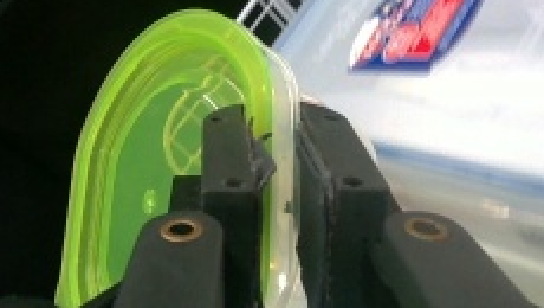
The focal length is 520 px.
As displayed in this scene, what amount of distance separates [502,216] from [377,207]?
8.7cm

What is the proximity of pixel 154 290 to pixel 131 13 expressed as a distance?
3.982ft

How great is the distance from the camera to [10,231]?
3.703ft

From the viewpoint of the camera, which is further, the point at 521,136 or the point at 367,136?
the point at 367,136

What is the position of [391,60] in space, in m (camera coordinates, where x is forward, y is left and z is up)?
(0.205, -0.046, 0.037)

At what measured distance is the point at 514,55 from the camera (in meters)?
0.168

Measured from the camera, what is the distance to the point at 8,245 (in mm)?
1131

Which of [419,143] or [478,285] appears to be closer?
[478,285]

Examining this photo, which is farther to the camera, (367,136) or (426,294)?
(367,136)

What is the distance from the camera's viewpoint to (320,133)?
0.098 m

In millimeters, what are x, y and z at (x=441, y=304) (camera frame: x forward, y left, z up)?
(60, -18, -16)

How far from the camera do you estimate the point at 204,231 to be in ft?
0.238

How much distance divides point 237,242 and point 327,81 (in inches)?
6.05

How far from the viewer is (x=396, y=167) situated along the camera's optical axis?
178mm

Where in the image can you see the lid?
[164, 178]

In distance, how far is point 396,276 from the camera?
2.71 inches

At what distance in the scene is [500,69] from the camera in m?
0.168

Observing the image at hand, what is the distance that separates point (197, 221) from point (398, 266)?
2.8 centimetres
